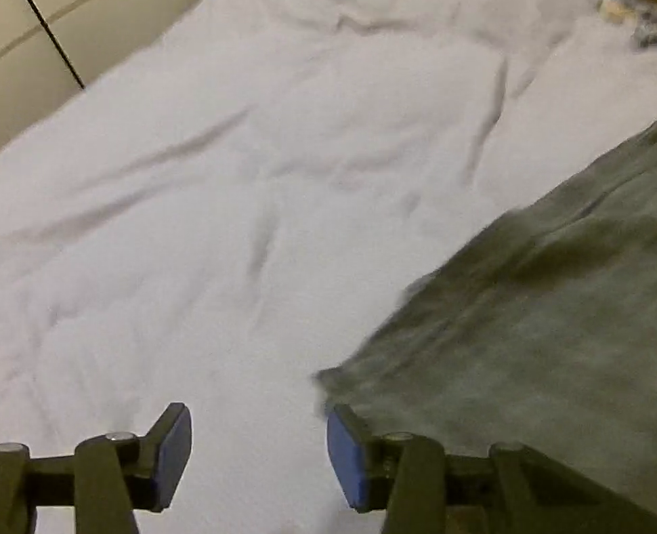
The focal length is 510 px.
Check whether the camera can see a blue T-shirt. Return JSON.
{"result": false}
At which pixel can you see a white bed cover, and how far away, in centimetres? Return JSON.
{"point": [202, 165], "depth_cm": 53.0}
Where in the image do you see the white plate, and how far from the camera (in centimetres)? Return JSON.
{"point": null, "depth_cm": null}
